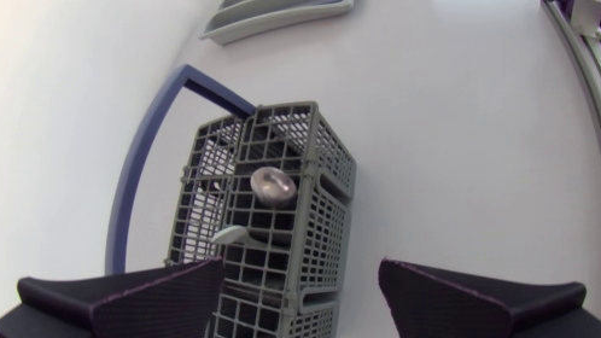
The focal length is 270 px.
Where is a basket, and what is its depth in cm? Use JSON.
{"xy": [289, 145], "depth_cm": 22.2}
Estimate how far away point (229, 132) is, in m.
0.257
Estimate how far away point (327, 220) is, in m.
0.240
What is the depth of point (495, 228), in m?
0.223
